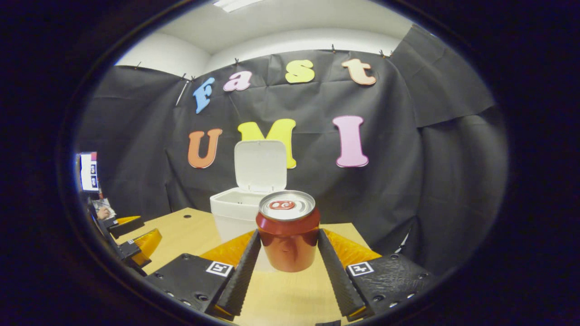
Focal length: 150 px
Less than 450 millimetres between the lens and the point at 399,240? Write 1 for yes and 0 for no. 0
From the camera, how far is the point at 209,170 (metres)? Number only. 0.851
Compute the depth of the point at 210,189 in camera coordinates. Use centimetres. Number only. 84.7
